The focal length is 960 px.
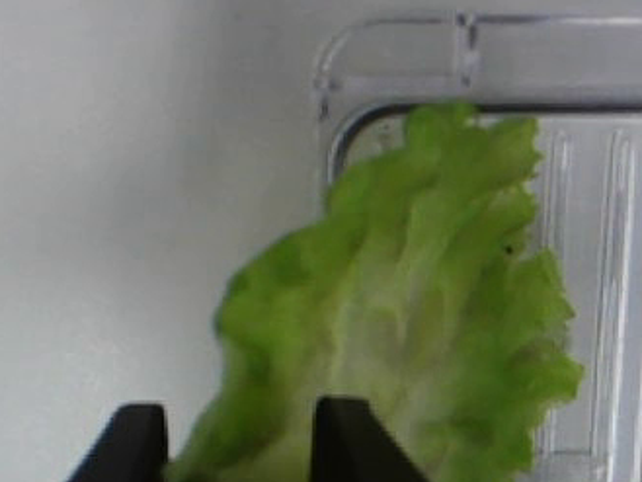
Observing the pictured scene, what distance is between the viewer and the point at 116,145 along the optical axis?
174 mm

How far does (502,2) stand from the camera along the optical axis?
179 mm

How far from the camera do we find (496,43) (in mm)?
180

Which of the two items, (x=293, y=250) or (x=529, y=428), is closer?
(x=293, y=250)

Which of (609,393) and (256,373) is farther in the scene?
(609,393)

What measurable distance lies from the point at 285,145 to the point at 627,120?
0.064 m

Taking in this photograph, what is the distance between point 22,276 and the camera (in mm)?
176

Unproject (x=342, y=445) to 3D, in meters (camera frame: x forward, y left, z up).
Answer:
(0.104, -0.002, -0.022)

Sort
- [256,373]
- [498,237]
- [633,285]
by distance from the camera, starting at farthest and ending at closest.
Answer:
[633,285] → [498,237] → [256,373]

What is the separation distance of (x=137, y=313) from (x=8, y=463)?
39mm

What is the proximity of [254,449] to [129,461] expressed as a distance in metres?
0.015

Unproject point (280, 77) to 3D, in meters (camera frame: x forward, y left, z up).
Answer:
(0.175, 0.007, 0.030)

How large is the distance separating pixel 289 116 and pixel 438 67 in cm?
2.9

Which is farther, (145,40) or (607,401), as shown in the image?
(607,401)

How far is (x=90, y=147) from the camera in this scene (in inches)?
6.81

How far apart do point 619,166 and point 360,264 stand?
8.5cm

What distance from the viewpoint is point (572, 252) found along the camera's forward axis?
0.624ft

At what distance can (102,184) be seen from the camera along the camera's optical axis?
175 millimetres

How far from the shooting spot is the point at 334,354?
12.1 cm

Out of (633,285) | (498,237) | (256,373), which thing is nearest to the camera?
(256,373)

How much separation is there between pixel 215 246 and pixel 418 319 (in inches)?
1.87

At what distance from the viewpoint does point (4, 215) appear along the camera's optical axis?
0.173 metres

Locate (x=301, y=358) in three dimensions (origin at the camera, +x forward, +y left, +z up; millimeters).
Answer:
(112, 2, -14)
